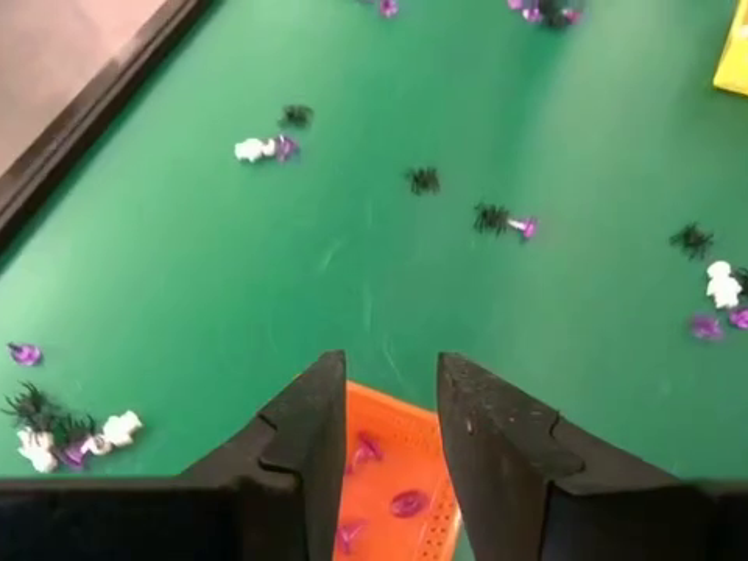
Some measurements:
**To avoid a collision with the orange tray near x=393, y=538, should the gripper sidestep left or right?**
Left

**Does the thin purple trinket near x=25, y=352 fall outside a 700 millimetres radius around the gripper's fingertips?**
No

**Is 100 millimetres of forward travel too little to carry the fingertips to the point where they line up with the orange tray near x=393, y=538?**
Yes

**To land on the thin purple trinket near x=25, y=352, should the orange tray near x=393, y=538 move up or down on screen?**
Up

